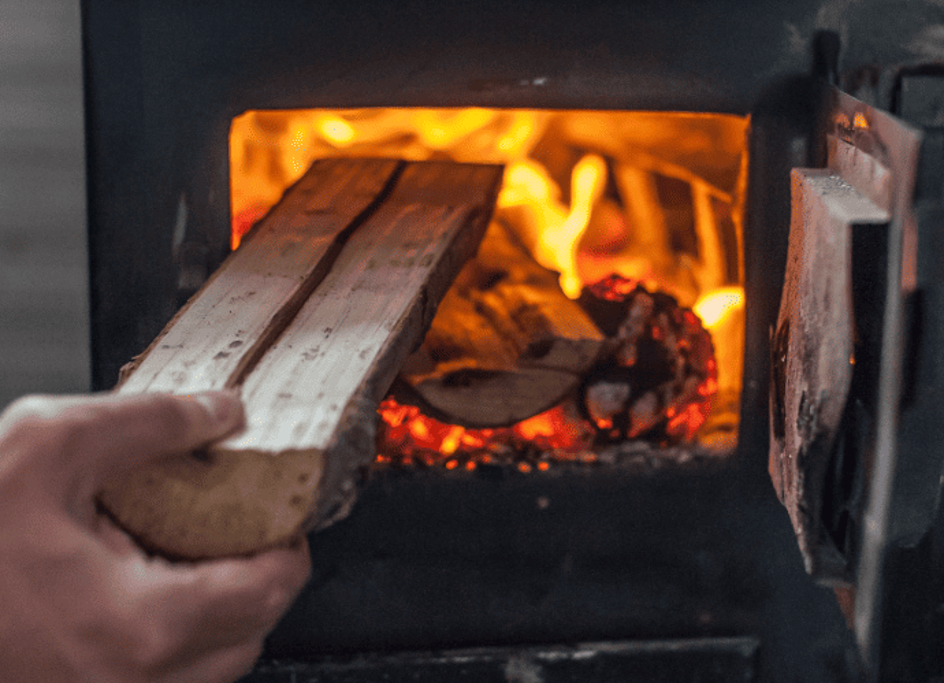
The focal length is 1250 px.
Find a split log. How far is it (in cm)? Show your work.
Position in the image: (303, 352)
Opposite edges: (163, 552), (431, 163)
Size in pixels = √((431 - 163)² + (552 - 163)²) = 472 px
True size ≈ 18.9 cm
Depth = focal length · true size / size in pixels = 1250 · 18.9 / 472 = 50.1 cm
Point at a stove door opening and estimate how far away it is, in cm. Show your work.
Position in the image: (554, 281)
Opposite edges: (234, 129), (739, 367)
Size in pixels = √((739 - 234)² + (367 - 129)²) = 558 px
True size ≈ 30.7 cm
Depth = focal length · true size / size in pixels = 1250 · 30.7 / 558 = 68.8 cm
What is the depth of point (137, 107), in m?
0.626
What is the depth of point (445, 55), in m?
0.618
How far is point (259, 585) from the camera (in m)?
0.427
